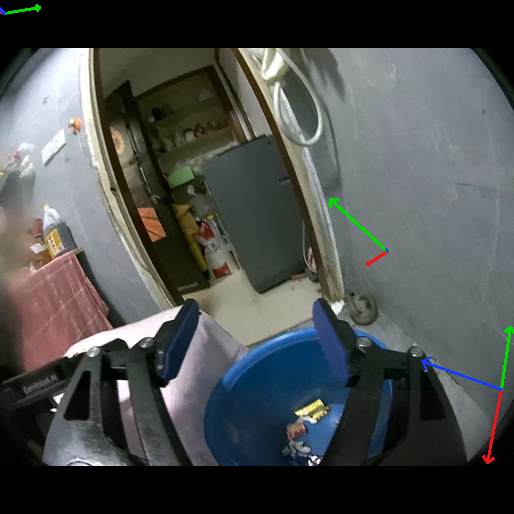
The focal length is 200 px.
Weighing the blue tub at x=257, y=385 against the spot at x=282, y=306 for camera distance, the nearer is the blue tub at x=257, y=385.
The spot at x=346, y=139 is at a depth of 20 inches.
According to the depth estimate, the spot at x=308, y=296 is 41 inches from the camera.
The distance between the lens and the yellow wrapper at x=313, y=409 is 13 inches.
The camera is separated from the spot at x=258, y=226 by 43 inches.
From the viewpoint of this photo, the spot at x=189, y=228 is 62 inches away.
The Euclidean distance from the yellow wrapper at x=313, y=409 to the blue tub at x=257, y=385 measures 7 inches.
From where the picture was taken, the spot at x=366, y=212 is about 24 inches away.
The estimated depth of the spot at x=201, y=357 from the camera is 10 inches.
